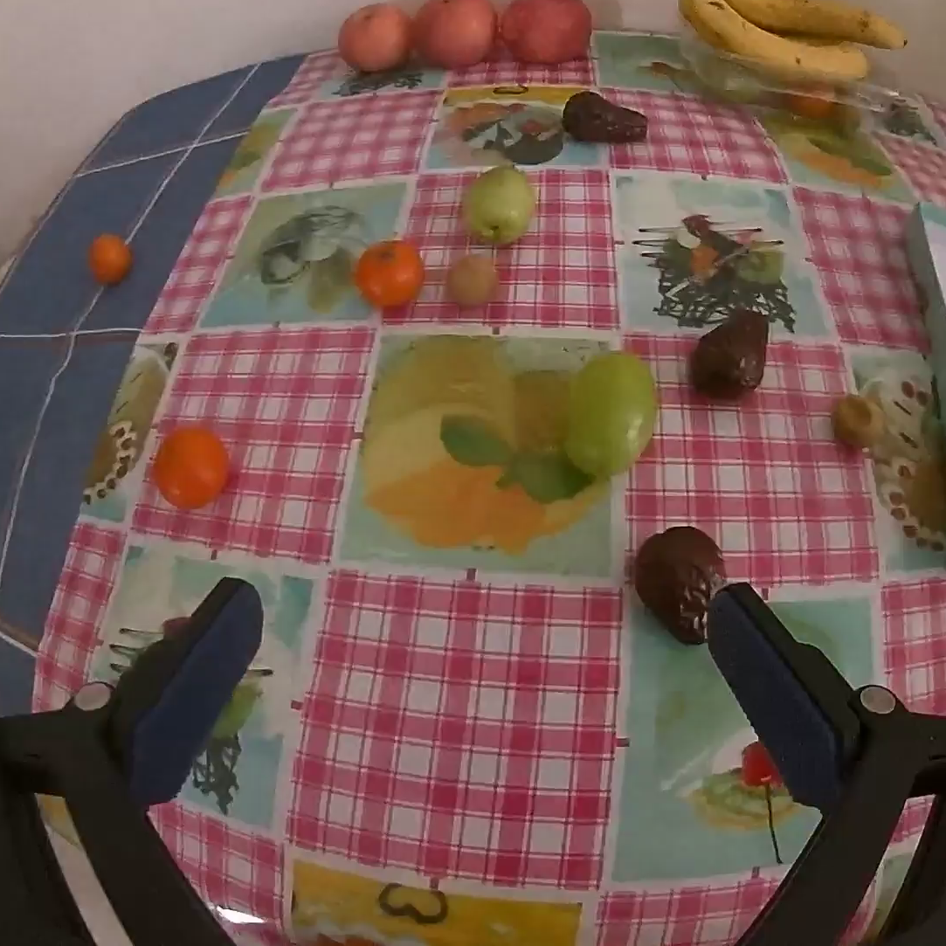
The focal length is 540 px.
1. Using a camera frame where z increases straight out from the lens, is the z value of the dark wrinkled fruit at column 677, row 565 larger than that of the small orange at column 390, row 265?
no
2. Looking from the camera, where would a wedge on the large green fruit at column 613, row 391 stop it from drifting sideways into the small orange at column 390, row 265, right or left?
left
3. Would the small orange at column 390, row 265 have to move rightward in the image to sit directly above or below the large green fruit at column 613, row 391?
yes
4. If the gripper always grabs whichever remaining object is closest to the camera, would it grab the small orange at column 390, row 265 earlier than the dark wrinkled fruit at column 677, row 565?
no
